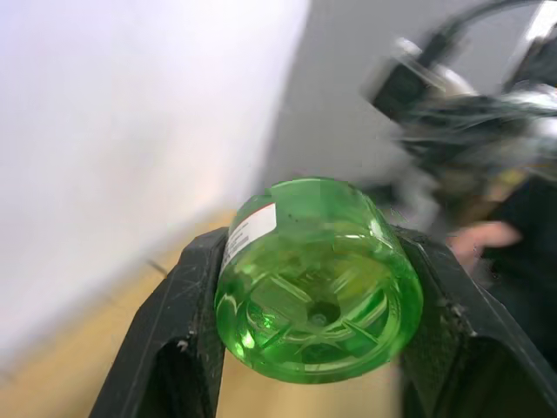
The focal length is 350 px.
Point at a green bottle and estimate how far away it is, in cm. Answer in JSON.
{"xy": [318, 300], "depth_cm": 7.1}
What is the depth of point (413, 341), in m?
0.073
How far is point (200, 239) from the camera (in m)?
0.082
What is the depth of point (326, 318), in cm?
7.2
